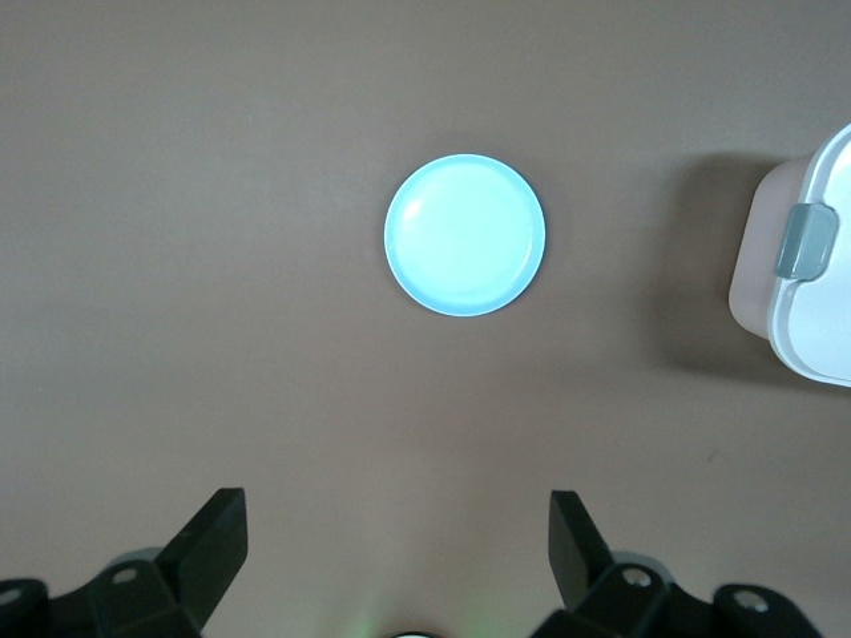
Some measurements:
Side to side, the width of the blue plate seen at x=464, y=235 is about 18.5 cm.
In the comparison between the blue plate seen at x=464, y=235 and the box seen at x=803, y=266, the closer to the camera is the box.
